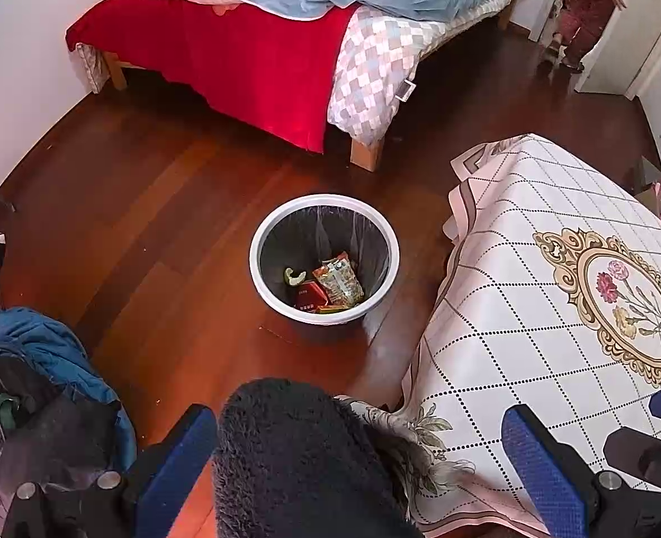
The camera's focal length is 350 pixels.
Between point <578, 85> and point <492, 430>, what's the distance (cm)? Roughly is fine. Estimated: 217cm.
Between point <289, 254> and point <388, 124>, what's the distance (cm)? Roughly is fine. Estimated: 38cm.
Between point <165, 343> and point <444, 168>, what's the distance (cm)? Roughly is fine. Estimated: 92cm.
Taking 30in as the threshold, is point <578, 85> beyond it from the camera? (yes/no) yes
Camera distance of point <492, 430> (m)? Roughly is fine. Approximately 0.28m.
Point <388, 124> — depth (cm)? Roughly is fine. 75cm or so.
